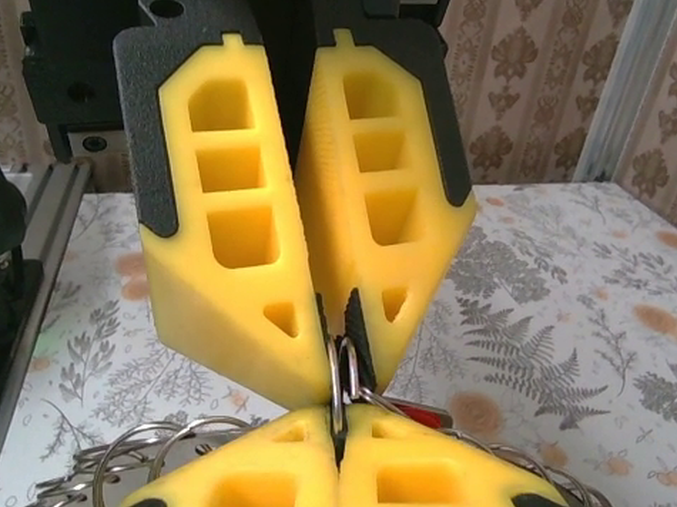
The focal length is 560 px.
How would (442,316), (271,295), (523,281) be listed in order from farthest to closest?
(523,281), (442,316), (271,295)

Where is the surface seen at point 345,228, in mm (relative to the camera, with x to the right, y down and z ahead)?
(1, -4, 98)

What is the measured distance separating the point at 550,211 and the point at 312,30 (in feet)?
2.128

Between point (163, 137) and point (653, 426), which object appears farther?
point (653, 426)

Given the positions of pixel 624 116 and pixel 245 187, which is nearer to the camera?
pixel 245 187

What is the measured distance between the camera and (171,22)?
0.099 metres

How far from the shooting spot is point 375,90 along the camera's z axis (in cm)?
10.7

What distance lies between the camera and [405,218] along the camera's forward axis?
106 millimetres

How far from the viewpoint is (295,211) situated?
0.093m

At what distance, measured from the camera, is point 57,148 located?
0.461 feet

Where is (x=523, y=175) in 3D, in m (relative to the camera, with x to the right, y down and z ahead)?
(0.283, -0.119, 0.848)

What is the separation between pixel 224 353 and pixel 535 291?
507mm

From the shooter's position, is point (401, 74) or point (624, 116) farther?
point (624, 116)

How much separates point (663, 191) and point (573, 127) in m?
0.152

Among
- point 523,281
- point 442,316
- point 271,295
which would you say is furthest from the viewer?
point 523,281

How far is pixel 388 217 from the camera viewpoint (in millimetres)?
105

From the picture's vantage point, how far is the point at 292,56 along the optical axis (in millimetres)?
122

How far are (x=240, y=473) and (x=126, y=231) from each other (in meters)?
0.541

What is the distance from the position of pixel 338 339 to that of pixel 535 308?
471 millimetres

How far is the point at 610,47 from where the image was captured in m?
0.754

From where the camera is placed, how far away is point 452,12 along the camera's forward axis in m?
0.679

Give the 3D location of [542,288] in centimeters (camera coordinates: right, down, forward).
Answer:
(20.2, 3.4, 55.6)

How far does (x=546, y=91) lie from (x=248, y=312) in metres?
0.788
